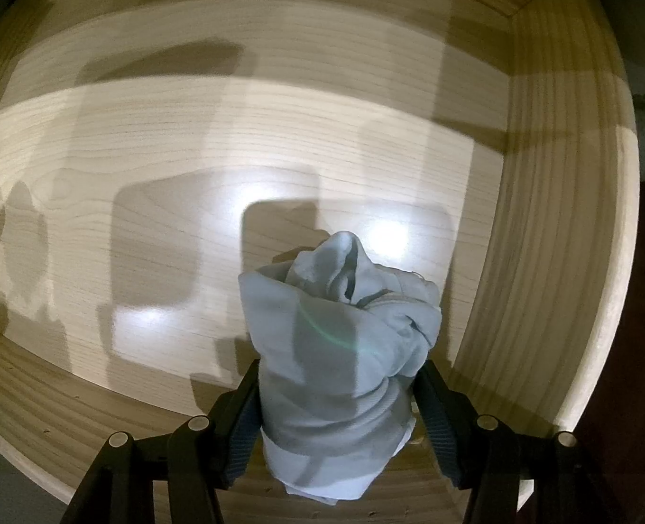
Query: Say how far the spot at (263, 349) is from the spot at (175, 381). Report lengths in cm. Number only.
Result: 8.0
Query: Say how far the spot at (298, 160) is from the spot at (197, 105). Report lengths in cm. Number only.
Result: 5.7
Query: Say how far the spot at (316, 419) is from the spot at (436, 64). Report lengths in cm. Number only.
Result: 16.6
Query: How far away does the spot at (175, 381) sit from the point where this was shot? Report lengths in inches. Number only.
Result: 5.0
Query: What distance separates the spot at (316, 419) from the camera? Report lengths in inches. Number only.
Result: 3.1
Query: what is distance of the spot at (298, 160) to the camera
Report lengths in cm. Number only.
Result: 12.0
